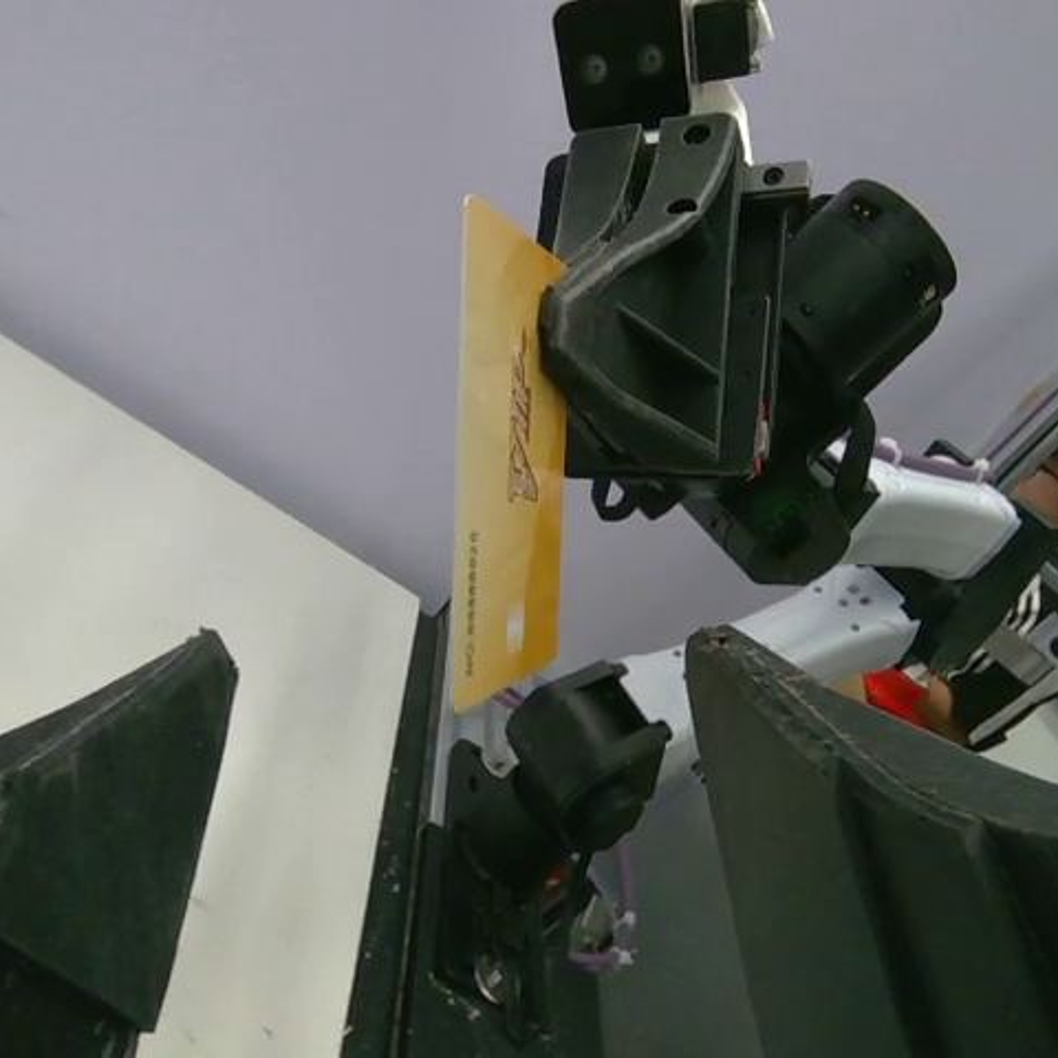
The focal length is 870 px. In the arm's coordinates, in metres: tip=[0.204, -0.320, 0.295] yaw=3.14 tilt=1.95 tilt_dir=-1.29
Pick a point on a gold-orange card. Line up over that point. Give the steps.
Gold-orange card: pixel (512, 446)
Going straight down, the gripper lands at: (458, 648)
Error right in the image ≈ -0.007 m (measured parallel to the ground, though from here the point appears right of the landing spot)
Error up in the image ≈ 0.031 m
Image right, in the arm's axes = (cos(yaw), sin(yaw)) = (cos(3.14), sin(3.14)) = (-1.000, 0.002)
Image up, in the arm's axes = (-sin(yaw), cos(yaw)) = (-0.002, -1.000)
Move = error right · image right + error up · image up = -0.007 · (-1.000, 0.002) + 0.031 · (-0.002, -1.000) = (0.007, -0.031) m
New position = tip + move = (0.204, -0.320) + (0.007, -0.031) = (0.211, -0.351) m
Length of the move = √(0.007² + (-0.031)²) = 0.032 m
Lined up before moving (within 0.02 m)? 0.032 ≥ 0.02, so no
